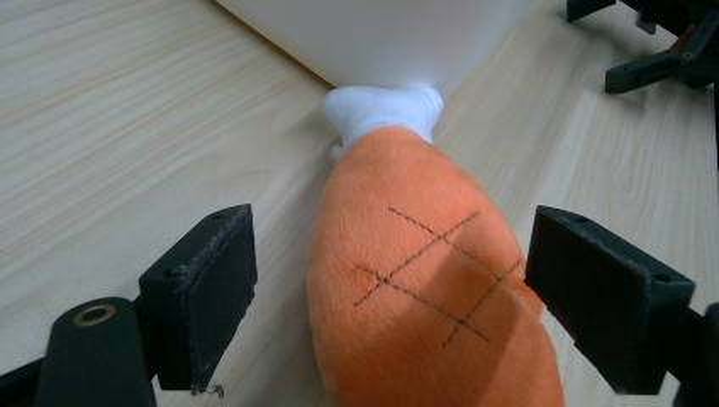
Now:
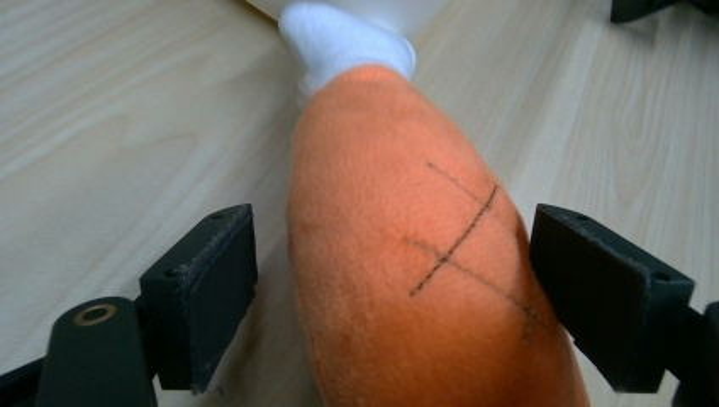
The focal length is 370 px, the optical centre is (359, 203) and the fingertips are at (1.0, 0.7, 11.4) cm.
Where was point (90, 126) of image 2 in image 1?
[191, 161]
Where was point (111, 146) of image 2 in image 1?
[205, 178]
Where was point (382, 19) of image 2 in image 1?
[409, 90]
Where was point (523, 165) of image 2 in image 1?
[529, 210]
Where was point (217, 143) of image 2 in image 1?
[282, 180]
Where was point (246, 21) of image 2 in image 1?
[307, 83]
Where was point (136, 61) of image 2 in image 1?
[224, 113]
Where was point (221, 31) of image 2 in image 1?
[288, 91]
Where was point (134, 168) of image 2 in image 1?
[222, 196]
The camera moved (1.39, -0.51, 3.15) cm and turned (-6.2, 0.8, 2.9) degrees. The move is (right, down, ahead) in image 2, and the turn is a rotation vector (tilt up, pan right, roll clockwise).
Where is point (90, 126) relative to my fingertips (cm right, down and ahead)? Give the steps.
Same point in image 1: (191, 161)
Lens distortion: small
Without the rotation = (191, 161) rotated by (6.2, -0.8, -2.9) degrees = (179, 128)
Disparity in x = 179 − 90 = 89 px
Pixels from centre = 179 − 359 = -180 px
Depth = (focal length × move right − pixels from centre × move ahead) ÷ disparity = (370 × 1.39 − (-180) × 3.15) ÷ 89 = (514.3 − (-567)) ÷ 89 = 1081.3 ÷ 89 = 12.1 cm
Right of the camera = (x − centre x) × depth ÷ focal length = (90 − 359) × 12.1 ÷ 370 = -8.8 cm
Down from the camera = (y − centre y) × depth ÷ focal length = (126 − 203) × 12.1 ÷ 370 = -2.5 cm
Offset = (right, down, depth) − fingertips = (-8.8, -2.5, 12.1) − (1.0, 0.7, 11.4) = (-9.8, -3.2, 0.7) cm
If I closed now, would that point be between the fingertips? no
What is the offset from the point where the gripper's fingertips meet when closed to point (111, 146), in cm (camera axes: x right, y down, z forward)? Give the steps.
Same point in image 1: (205, 178)
Lens distortion: small
Without the rotation = (205, 178) rotated by (6.2, -0.8, -2.9) degrees = (195, 145)
Disparity in x = 195 − 111 = 84 px
Pixels from centre = 195 − 359 = -164 px
Depth = (focal length × move right − pixels from centre × move ahead) ÷ disparity = (370 × 1.39 − (-164) × 3.15) ÷ 84 = (514.3 − (-516.6)) ÷ 84 = 1030.9 ÷ 84 = 12.3 cm
Right of the camera ≈ -8.4 cm
Down from the camera ≈ -1.9 cm
Offset = (right, down, depth) − fingertips = (-8.4, -1.9, 12.3) − (1.0, 0.7, 11.4) = (-9.4, -2.6, 0.9) cm
If I closed now, would that point be between the fingertips? no
